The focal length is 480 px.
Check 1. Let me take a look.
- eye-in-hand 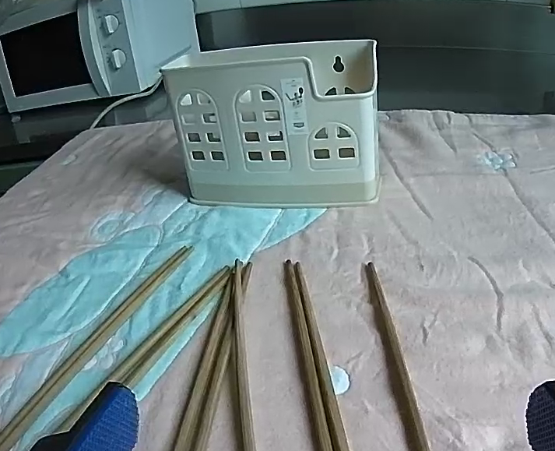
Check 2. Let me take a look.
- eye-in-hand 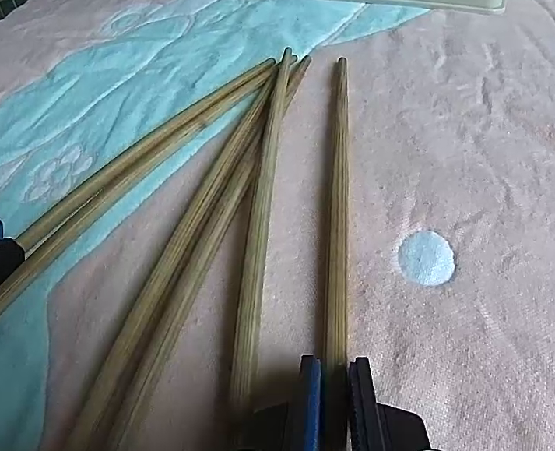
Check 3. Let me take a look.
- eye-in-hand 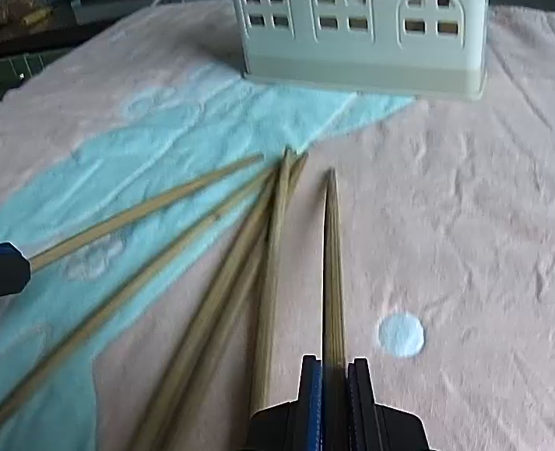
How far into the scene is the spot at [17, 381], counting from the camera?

Around 203 mm

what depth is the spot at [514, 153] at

Around 262 mm

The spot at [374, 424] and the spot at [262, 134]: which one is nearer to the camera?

The spot at [374, 424]

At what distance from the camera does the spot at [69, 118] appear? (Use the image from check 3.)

Around 407 mm

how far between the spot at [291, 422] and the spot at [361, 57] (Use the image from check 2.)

Around 202 mm

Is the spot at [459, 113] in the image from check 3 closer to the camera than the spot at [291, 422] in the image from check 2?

No

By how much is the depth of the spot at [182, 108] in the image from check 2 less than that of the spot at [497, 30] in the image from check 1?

775 mm

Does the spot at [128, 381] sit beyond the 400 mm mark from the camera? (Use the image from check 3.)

No

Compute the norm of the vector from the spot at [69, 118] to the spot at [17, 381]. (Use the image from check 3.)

Around 275 mm

